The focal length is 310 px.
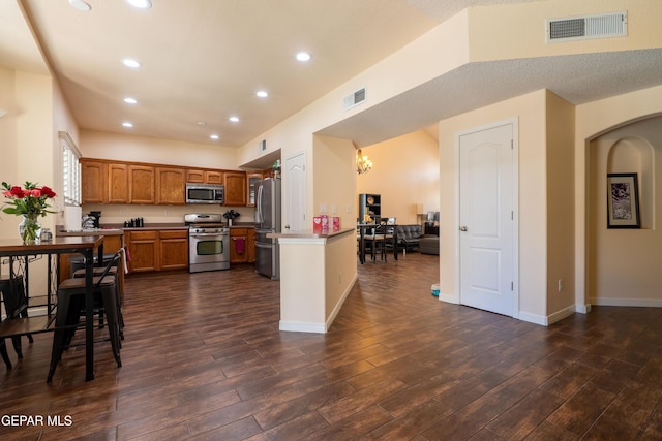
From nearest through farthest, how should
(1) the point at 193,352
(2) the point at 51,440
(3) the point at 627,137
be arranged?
(2) the point at 51,440, (1) the point at 193,352, (3) the point at 627,137

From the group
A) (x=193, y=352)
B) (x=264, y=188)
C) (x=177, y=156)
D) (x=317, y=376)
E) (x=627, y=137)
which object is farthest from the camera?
(x=177, y=156)

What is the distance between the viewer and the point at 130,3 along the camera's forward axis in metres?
2.38

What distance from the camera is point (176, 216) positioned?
6719 mm

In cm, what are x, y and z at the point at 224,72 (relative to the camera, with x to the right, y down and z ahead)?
(-122, -170, 354)

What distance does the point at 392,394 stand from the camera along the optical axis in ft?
6.20

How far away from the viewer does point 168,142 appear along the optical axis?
6574mm

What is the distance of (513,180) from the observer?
10.8 ft

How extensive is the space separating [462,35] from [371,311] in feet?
9.26

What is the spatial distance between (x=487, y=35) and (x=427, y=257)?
646 cm

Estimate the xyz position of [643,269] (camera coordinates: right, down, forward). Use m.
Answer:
(3.74, 0.58, 3.69)

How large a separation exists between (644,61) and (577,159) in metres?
1.22

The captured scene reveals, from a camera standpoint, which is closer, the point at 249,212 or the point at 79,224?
the point at 79,224

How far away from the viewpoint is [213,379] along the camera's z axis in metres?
2.06

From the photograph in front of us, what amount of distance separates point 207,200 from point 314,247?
181 inches

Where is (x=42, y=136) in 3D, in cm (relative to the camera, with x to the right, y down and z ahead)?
(-318, -92, 340)

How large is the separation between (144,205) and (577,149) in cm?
729

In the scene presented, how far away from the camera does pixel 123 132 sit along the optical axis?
19.9 feet

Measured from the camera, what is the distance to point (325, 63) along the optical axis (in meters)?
3.31

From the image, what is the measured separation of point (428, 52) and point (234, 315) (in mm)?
3285

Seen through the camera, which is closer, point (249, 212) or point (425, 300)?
point (425, 300)

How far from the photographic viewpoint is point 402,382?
6.63 ft

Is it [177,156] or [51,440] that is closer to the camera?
[51,440]
